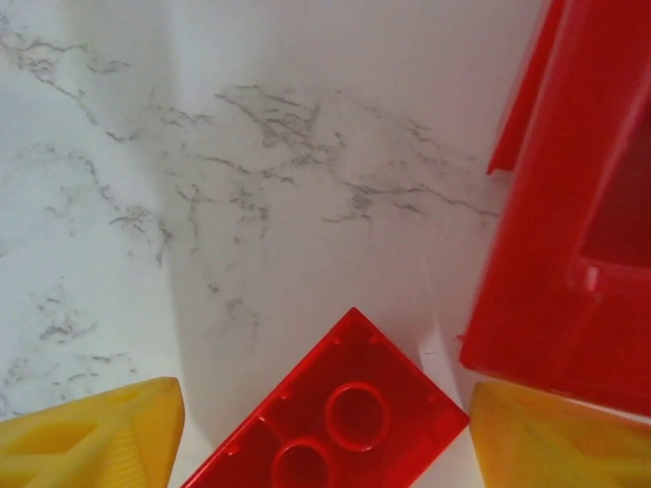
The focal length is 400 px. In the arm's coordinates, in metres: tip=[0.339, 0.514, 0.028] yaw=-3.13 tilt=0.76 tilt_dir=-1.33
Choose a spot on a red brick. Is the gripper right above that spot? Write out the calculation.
Red brick: pixel (336, 423)
Spot straight below the gripper: (327, 401)
Offset right in the image ~ 0.005 m
Offset up in the image ~ -0.003 m
Image right, in the arm's axes = (cos(yaw), sin(yaw)) = (cos(-3.13), sin(-3.13)) = (-1.000, -0.012)
Image up, in the arm's axes = (-sin(yaw), cos(yaw)) = (0.012, -1.000)
Move = offset right * image right + offset up * image up = 0.005 * (-1.000, -0.012) + (-0.003) * (0.012, -1.000) = (-0.005, 0.003) m
Target = tip + move = (0.339, 0.514) + (-0.005, 0.003) = (0.334, 0.517) m
Length of the move = sqrt((-0.005)**2 + 0.003**2) = 0.006 m
Lined up (within 0.02 m)? 0.006 < 0.02, so yes
